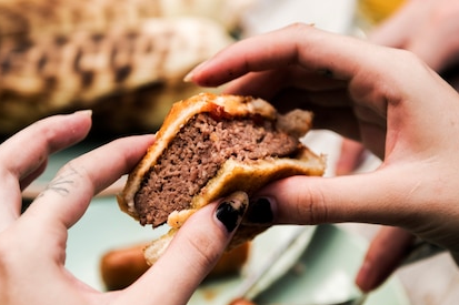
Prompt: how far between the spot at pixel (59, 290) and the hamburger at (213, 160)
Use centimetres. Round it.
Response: About 9 centimetres.

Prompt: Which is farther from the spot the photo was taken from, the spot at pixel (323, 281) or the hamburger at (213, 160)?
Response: It would be the spot at pixel (323, 281).

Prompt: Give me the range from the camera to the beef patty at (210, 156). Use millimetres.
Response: 365 millimetres from the camera.

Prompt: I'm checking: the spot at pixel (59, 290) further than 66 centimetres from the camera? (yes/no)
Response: no

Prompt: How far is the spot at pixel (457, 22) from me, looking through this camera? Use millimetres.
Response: About 560 millimetres from the camera.

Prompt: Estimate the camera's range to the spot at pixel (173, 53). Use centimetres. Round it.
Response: It's 54 centimetres away.

